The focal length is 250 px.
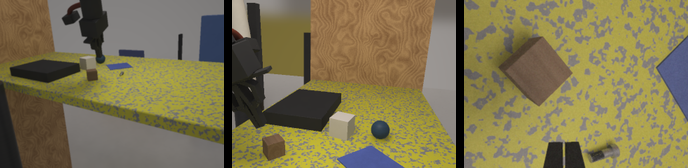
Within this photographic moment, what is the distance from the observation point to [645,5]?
0.229 meters

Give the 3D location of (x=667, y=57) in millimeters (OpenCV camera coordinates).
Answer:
(87, -25, 244)

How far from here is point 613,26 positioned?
0.217 metres

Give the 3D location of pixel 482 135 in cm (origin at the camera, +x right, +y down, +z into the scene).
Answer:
(-6.9, 3.8, 18.2)

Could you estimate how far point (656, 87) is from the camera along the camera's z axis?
0.246m

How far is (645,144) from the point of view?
0.250m

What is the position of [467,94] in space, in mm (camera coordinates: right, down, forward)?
(-77, 8, 174)

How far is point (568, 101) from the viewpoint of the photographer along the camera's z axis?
208 millimetres

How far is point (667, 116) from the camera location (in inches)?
10.13

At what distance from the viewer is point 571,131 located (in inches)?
8.39

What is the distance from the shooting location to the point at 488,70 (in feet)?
0.584

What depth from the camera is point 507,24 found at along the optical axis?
18.0cm
